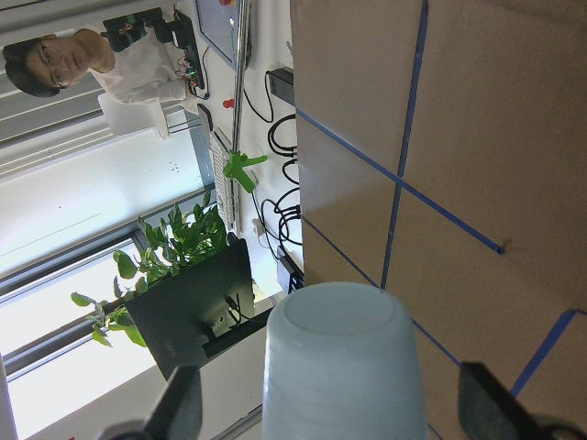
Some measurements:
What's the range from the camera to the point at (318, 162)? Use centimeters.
I'd estimate 71.4 centimeters.
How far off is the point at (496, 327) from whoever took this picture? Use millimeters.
The point at (496, 327) sits about 522 millimeters away.
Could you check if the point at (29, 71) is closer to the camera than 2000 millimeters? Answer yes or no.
Yes.
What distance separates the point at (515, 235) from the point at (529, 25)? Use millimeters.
It comes to 203 millimeters.
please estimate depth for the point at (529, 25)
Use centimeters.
Estimated at 33.7 centimeters.
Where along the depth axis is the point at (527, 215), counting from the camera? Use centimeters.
Around 41.6 centimeters.
